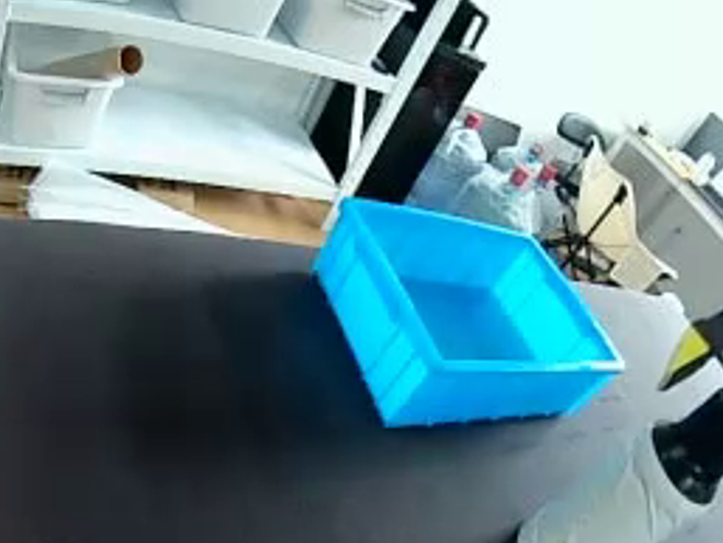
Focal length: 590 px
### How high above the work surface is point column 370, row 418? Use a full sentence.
Measured up from the work surface, point column 370, row 418 is at 0.0 cm.

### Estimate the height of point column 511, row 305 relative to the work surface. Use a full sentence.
Point column 511, row 305 is 1.7 cm above the work surface.

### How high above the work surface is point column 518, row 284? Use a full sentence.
Measured up from the work surface, point column 518, row 284 is at 3.6 cm.

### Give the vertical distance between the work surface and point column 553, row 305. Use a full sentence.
Relative to the work surface, the height of point column 553, row 305 is 5.4 cm.

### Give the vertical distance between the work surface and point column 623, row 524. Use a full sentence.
Relative to the work surface, the height of point column 623, row 524 is 8.7 cm.

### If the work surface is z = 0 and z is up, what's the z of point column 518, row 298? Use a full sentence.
Relative to the work surface, the height of point column 518, row 298 is 2.8 cm.

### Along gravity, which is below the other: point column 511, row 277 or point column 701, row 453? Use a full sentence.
Of point column 511, row 277 and point column 701, row 453, point column 511, row 277 is lower.

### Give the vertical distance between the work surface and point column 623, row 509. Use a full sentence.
Point column 623, row 509 is 9.4 cm above the work surface.

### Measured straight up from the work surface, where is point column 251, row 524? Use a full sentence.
Point column 251, row 524 is 0.0 cm above the work surface.

